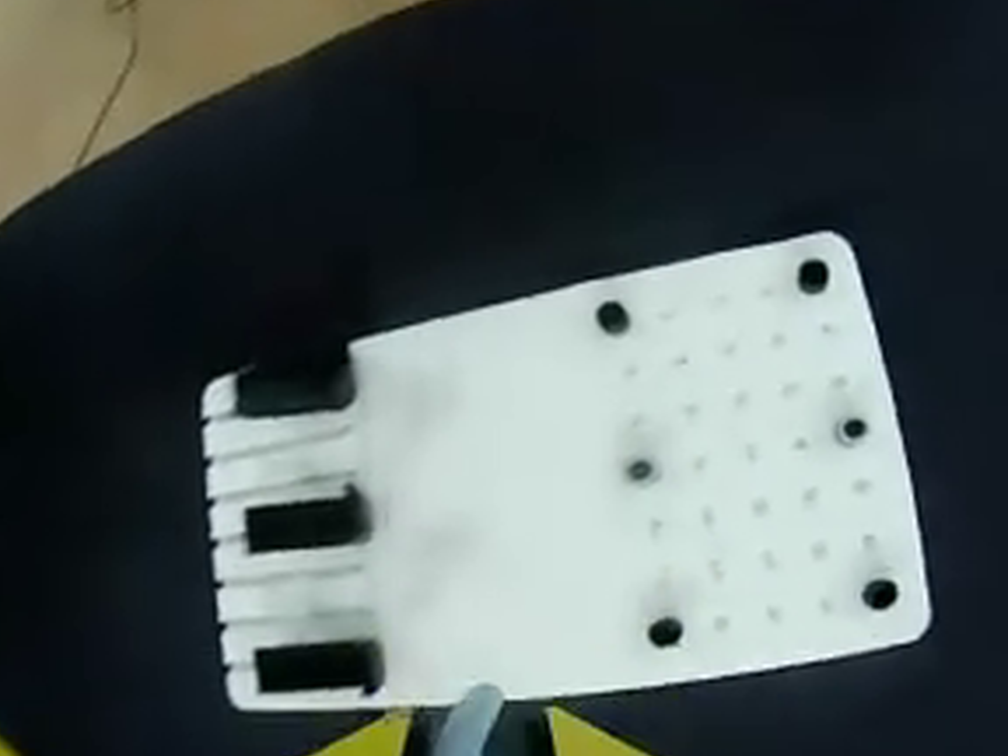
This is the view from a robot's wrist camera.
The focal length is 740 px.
The white board at [572, 484] is roughly 15.6 cm across.
